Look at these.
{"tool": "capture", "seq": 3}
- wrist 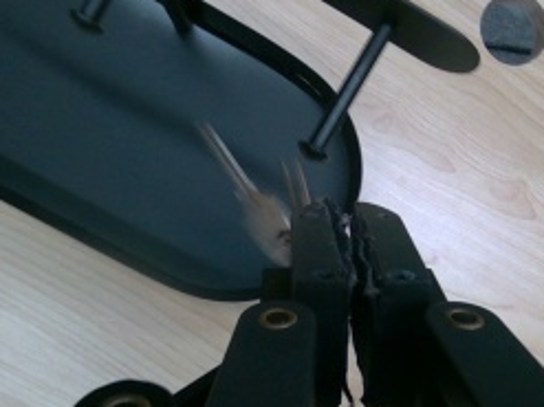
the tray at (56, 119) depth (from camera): 301 mm
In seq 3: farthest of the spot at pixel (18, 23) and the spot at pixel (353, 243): The spot at pixel (18, 23)
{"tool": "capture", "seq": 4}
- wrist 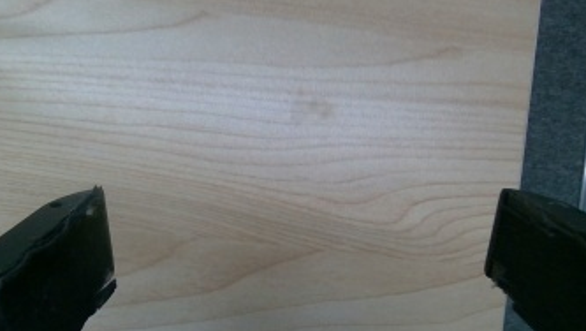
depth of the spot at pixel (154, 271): 159 mm
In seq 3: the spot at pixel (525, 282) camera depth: 318 mm
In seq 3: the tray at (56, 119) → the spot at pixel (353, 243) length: 252 mm
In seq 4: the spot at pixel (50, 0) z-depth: 156 mm
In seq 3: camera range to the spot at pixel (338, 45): 312 mm
